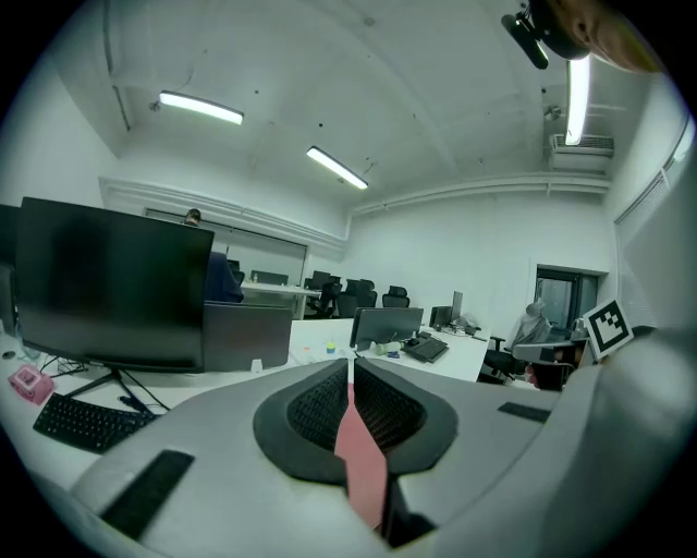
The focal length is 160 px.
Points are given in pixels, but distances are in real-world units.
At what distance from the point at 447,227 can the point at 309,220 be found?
289.7cm

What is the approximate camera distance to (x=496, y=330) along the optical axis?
1.814m

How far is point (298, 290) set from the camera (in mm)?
3346

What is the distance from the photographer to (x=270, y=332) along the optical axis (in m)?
0.548

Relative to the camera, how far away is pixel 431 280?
2651 mm

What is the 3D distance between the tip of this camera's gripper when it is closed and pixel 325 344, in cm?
86.6

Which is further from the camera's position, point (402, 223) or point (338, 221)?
point (338, 221)

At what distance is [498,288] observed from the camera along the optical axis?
6.186 feet

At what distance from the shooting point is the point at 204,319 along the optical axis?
1.314 feet

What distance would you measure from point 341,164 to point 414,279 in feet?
7.570

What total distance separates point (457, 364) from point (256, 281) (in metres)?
3.348

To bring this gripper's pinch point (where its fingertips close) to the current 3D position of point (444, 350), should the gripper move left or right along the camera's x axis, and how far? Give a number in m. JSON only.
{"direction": "right", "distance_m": 0.675}

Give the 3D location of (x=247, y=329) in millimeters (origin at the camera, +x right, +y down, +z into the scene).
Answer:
(-340, 178, 493)

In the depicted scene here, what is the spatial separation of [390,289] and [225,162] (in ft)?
12.678

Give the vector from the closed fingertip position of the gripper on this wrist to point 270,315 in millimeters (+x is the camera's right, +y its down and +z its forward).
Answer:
(-283, 82, 434)

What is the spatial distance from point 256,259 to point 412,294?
127.52 inches

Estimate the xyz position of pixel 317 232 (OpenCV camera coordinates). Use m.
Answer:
(-0.662, -0.960, 3.435)

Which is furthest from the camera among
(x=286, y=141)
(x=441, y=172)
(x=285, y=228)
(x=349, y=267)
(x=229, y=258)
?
(x=349, y=267)

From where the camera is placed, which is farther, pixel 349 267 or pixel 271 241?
pixel 349 267

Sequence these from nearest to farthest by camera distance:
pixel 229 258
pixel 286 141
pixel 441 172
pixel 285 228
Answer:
pixel 286 141, pixel 441 172, pixel 229 258, pixel 285 228

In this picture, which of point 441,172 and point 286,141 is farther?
point 441,172

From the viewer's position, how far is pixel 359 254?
3957 mm

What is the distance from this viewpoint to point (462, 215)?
2.359 m

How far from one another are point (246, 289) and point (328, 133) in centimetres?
288.7

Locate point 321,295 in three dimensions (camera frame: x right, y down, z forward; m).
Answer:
(-0.538, 0.379, 3.299)

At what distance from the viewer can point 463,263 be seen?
7.552 ft

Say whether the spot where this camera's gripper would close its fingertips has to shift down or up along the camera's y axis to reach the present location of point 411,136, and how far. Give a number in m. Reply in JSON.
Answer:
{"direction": "up", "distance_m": 2.201}
